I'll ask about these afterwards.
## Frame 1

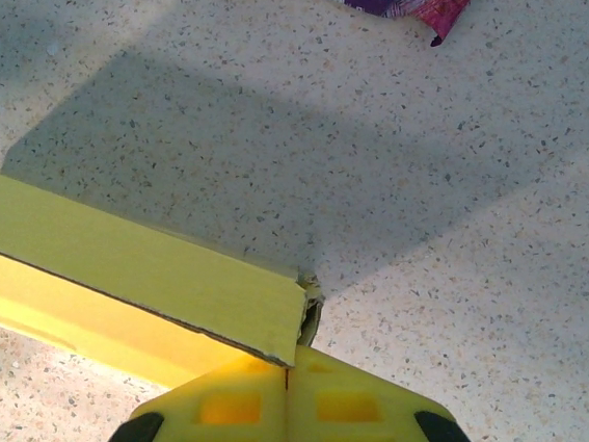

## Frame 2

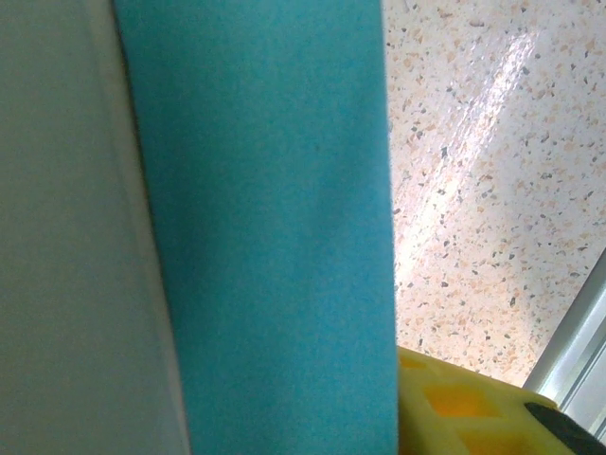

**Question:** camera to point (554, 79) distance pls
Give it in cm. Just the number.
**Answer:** 16.1

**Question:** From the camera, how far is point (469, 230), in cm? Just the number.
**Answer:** 17.7

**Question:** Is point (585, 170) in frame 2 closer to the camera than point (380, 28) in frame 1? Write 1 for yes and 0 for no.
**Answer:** 1

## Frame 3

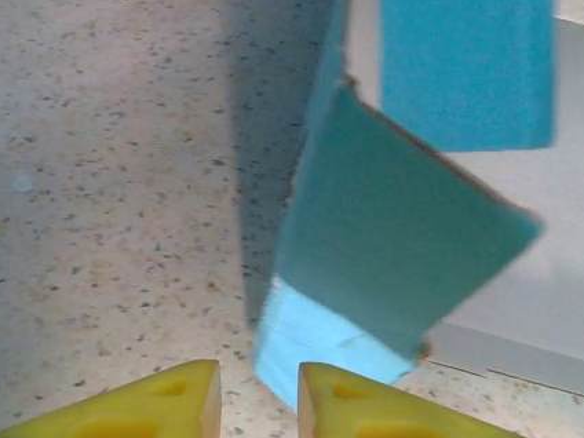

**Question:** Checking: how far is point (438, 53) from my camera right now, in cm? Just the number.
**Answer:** 7.8

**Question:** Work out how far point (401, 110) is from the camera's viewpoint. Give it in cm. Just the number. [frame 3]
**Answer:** 8.0

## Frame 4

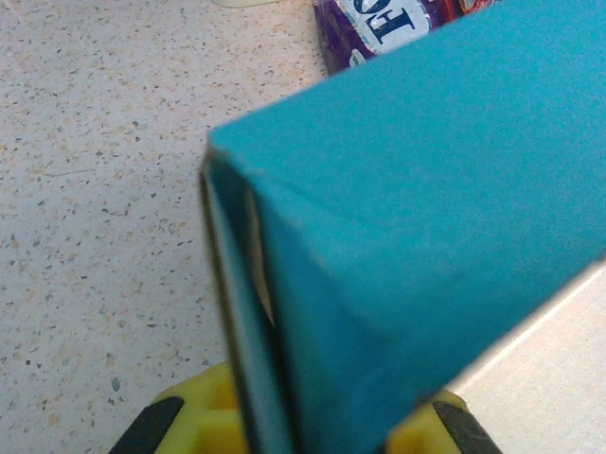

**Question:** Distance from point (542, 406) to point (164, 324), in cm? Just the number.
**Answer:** 16.0

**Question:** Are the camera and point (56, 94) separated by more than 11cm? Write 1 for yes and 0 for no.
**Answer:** 1

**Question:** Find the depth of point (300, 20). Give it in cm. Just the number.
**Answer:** 25.0

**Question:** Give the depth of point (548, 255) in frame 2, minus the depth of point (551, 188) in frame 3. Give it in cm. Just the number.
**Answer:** -5.5

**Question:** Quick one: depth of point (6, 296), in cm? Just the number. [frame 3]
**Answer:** 16.8

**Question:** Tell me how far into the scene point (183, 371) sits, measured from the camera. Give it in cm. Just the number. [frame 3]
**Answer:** 8.4

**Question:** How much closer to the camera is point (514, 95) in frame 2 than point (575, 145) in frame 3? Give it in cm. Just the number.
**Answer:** 9.0

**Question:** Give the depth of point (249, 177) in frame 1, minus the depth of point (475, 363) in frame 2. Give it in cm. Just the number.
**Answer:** 4.3

